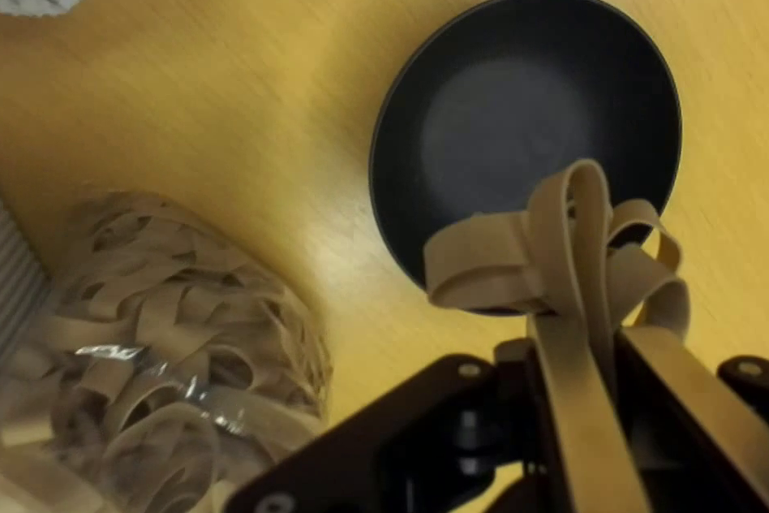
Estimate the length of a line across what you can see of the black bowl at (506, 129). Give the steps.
Real span ~ 16.1 cm
Opposite edges: (368, 172), (671, 75)
Apparent span = sqrt((671 - 368)**2 + (172 - 75)**2) = 318 px
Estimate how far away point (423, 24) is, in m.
0.33
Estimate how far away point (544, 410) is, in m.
0.10
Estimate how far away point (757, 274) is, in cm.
46.3
